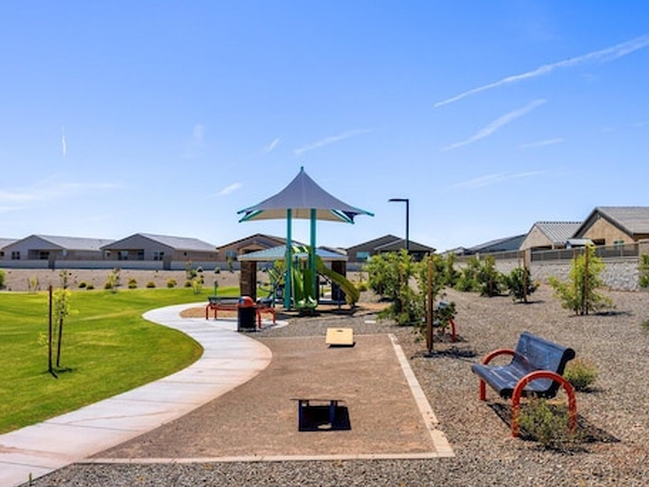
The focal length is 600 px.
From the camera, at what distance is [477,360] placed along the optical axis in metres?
12.9

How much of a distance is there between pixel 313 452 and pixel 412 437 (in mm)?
1324

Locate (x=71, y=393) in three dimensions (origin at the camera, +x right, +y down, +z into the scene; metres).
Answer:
(-4.55, 2.71, 10.64)

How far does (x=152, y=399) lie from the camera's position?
32.8ft

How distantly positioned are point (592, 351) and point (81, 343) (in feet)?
43.8

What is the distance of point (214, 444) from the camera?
733 centimetres

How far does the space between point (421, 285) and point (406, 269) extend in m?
1.53

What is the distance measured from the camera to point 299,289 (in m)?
26.0

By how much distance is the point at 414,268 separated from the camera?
17.0 meters

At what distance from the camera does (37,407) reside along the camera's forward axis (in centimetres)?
948

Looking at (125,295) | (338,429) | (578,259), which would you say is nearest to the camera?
(338,429)

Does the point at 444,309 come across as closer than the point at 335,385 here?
No

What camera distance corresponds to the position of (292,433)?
7.89 metres

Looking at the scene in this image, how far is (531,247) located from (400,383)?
63.9 metres

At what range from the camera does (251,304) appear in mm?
19841

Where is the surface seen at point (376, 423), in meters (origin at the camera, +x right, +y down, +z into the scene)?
(0.71, 2.48, 8.32)

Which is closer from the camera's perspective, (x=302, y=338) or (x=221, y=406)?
(x=221, y=406)

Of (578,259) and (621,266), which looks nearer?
(578,259)

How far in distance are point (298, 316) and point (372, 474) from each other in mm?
18065

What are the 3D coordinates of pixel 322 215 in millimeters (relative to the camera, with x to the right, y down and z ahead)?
(-112, -1259, 27806)

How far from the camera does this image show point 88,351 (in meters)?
15.8

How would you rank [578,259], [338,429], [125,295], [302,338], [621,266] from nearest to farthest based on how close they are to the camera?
[338,429] → [302,338] → [578,259] → [621,266] → [125,295]

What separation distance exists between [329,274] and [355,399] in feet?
56.3
